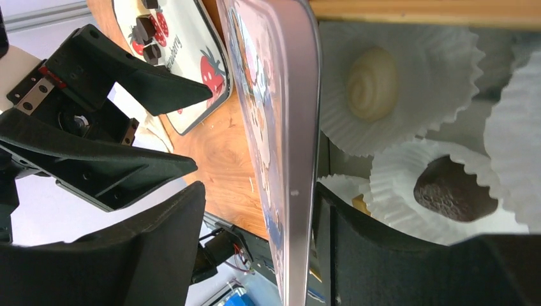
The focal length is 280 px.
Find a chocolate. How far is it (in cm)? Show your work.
Pixel: (448, 191)
Endpoints: (443, 215), (468, 175)
Apparent span = √((468 - 443)² + (215 - 175)²) = 47 px
Actual span ≈ 2.2 cm
Distance from the camera = focal length · actual span / apparent span = 280 · 2.2 / 47 = 13.1 cm
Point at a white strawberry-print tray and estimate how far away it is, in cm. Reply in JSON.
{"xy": [194, 58], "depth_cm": 34.0}
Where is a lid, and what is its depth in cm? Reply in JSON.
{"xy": [271, 27], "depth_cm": 7.9}
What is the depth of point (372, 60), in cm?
13.2
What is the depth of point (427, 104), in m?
0.124
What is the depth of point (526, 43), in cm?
9.4
